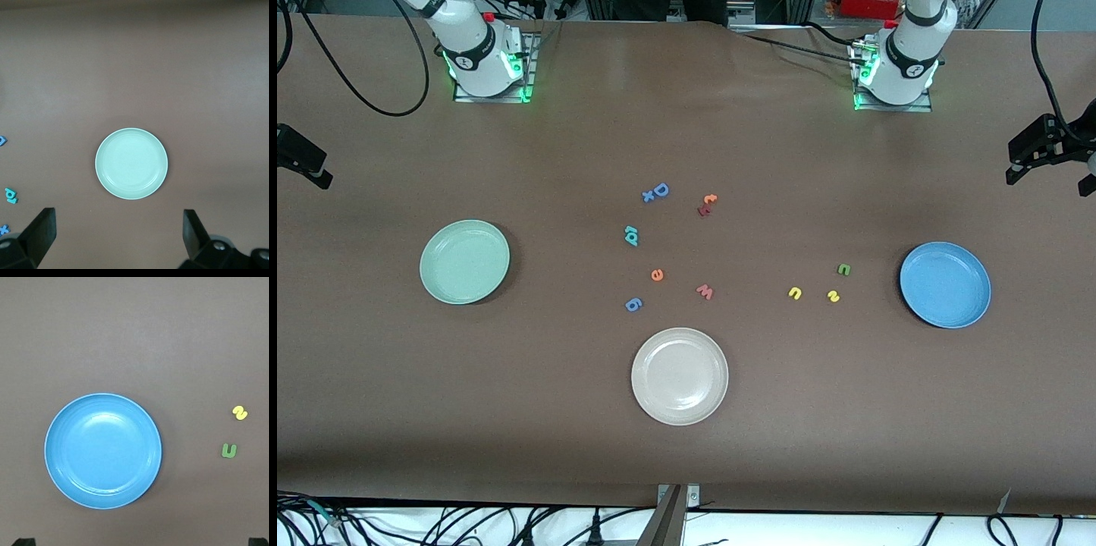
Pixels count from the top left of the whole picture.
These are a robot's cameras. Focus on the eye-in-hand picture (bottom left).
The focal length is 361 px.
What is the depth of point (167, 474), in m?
0.636
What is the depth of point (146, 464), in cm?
62.4
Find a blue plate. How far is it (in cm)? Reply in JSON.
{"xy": [103, 451], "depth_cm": 62.6}
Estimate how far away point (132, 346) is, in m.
0.624
